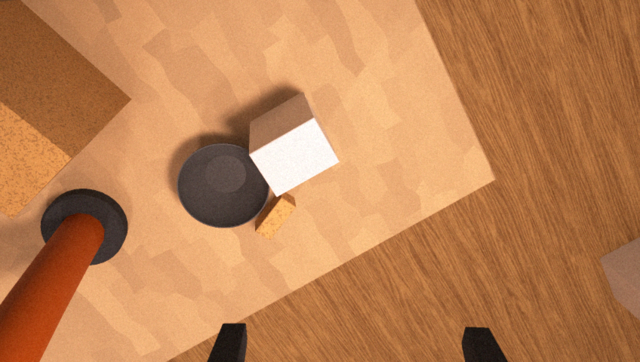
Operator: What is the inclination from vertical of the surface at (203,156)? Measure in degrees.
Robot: 40
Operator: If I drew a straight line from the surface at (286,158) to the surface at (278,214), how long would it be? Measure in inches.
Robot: 5.1
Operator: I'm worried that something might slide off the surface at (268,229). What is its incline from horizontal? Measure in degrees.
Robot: 0
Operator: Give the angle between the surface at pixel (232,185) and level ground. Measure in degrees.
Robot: 0
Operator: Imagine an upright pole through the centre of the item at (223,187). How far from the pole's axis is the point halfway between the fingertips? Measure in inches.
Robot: 5.3
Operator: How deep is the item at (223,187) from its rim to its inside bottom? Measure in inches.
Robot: 1.6
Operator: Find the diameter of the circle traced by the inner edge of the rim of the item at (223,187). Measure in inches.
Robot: 3.8
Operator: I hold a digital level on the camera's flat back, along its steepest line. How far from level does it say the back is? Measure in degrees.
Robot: 23
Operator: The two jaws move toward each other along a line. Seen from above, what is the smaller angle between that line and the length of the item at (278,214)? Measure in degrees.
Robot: 54
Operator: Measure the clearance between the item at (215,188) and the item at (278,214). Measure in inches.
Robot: 0.6
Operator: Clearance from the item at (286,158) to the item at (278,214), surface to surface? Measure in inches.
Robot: 1.5
